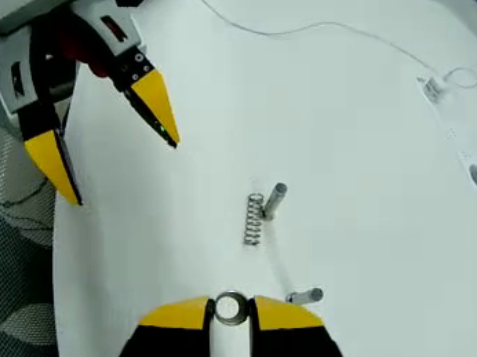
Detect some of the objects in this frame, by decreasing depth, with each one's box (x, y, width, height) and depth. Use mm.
1. metal spring: [243, 193, 22, 52]; 279 mm
2. metal cylinder: [262, 182, 26, 39]; 245 mm
3. metal cylinder: [285, 287, 39, 18]; 198 mm

